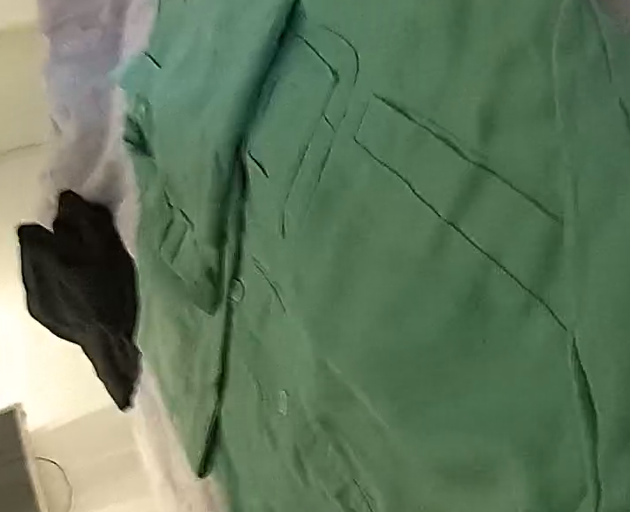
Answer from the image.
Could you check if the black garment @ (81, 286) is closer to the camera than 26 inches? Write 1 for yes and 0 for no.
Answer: 0
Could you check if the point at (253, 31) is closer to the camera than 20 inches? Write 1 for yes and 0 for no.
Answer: 1
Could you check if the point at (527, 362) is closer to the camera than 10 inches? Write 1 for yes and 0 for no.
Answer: 1
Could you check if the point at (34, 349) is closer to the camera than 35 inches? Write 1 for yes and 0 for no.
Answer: 0
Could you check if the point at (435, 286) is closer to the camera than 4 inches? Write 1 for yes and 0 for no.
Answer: 0
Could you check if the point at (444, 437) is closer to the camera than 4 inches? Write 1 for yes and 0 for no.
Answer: 0
